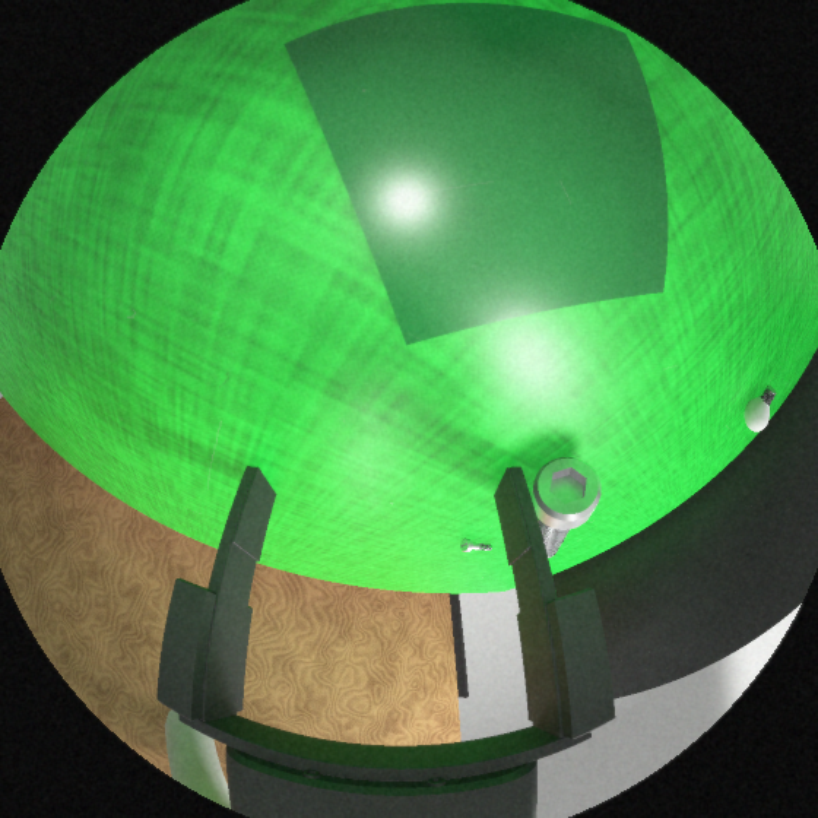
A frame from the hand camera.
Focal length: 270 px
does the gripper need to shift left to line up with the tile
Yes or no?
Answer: No.
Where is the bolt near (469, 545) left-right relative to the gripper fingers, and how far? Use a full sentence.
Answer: Measured left/right from the fingertips, the bolt near (469, 545) sits 5.2 cm to the right.
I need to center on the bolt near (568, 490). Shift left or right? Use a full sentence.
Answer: From the hand's current position, the bolt near (568, 490) is to the right.
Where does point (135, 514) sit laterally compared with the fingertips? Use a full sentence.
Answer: The horizontal offset in the image from the tool tip to point (135, 514) is 40.9 cm to the left.
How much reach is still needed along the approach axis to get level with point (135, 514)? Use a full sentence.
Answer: The approach depth from the fingertips to point (135, 514) is about 2.0 cm.
